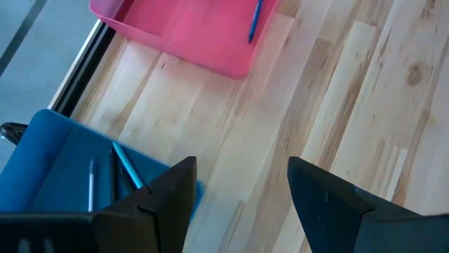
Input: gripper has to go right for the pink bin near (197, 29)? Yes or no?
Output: No
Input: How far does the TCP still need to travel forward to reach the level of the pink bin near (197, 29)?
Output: ~321mm
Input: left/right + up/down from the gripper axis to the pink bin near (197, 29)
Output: Left 60mm, then up 83mm
